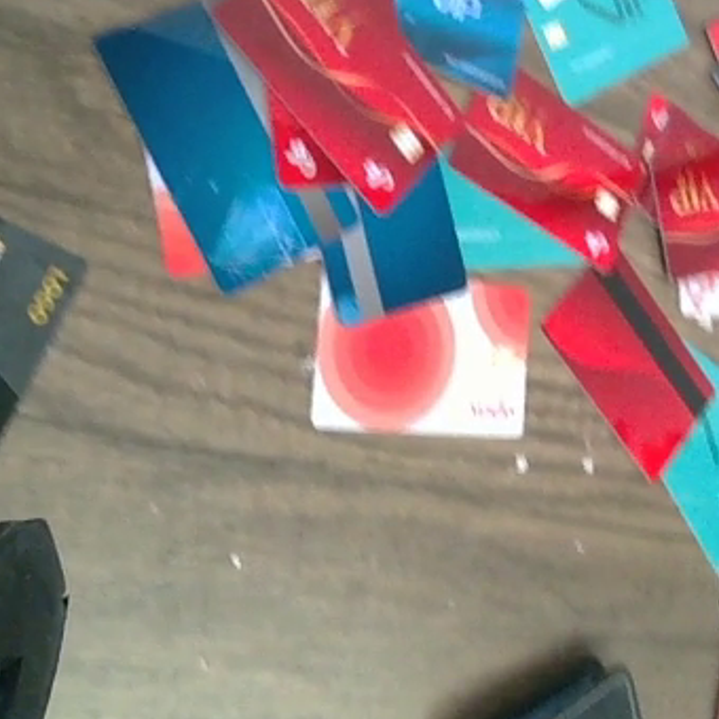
With the photo rotated by two full turns, is the white-pink card seen at <438, 366> to the right or left of the teal card seen at <618, 24>? Left.
Going from the top of the image toward the bottom, which do you get to later: the white-pink card seen at <438, 366> or the teal card seen at <618, 24>? The white-pink card.
To crop this photo so the teal card seen at <618, 24> stays in but the white-pink card seen at <438, 366> is cut off, which side should I trim from, right or left? Left.
If a gradient fades the image to black at its bottom edge, which of the teal card seen at <618, 24> or the white-pink card seen at <438, 366> would be dimmed more? The white-pink card.
